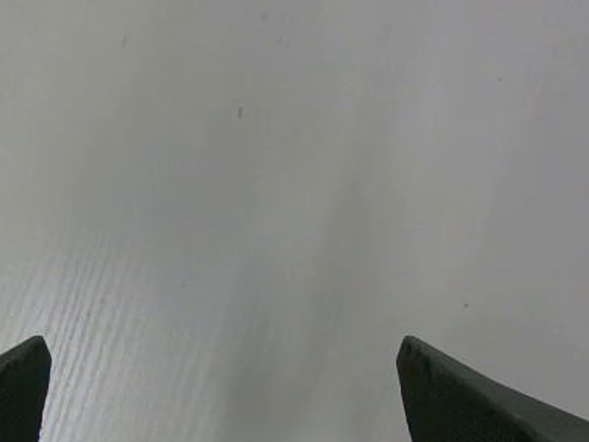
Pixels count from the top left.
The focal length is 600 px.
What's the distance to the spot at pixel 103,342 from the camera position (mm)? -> 243mm
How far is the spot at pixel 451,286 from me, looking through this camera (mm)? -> 258mm
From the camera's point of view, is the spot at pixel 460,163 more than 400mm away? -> No
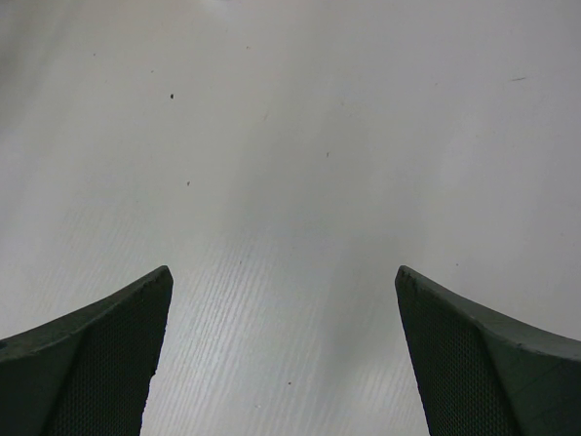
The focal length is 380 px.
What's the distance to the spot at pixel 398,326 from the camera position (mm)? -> 269mm
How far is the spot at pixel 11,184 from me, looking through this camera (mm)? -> 346mm
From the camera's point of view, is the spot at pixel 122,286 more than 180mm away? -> Yes
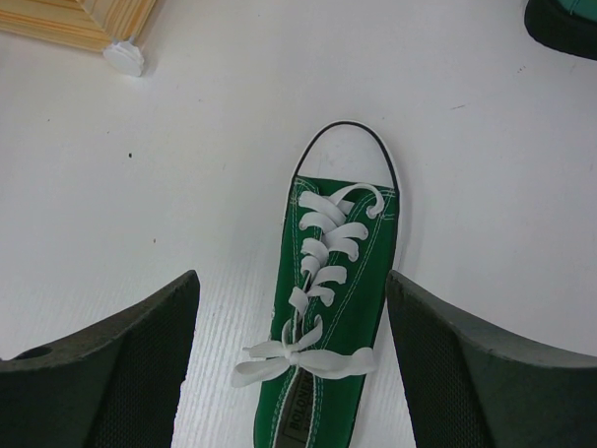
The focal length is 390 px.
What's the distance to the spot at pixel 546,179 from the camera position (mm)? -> 298mm
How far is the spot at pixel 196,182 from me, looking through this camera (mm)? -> 336mm
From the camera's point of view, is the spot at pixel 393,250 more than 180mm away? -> Yes
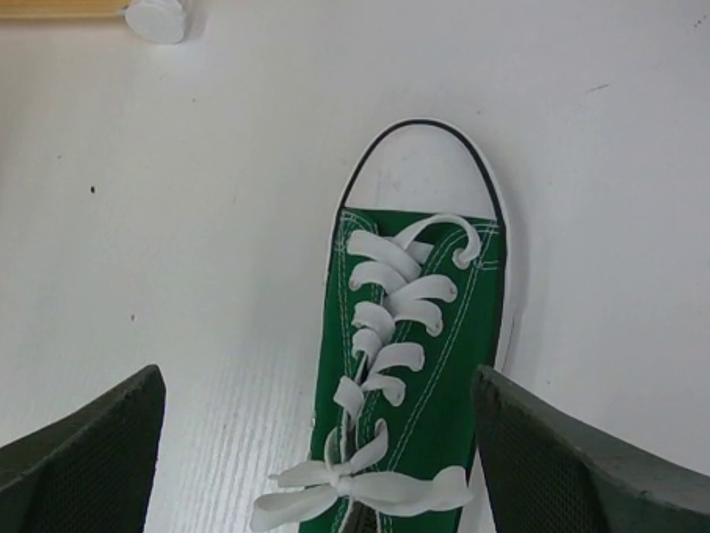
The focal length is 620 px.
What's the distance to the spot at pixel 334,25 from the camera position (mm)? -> 375mm
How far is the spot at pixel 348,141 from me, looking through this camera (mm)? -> 348mm
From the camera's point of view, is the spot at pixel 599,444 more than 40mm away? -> Yes
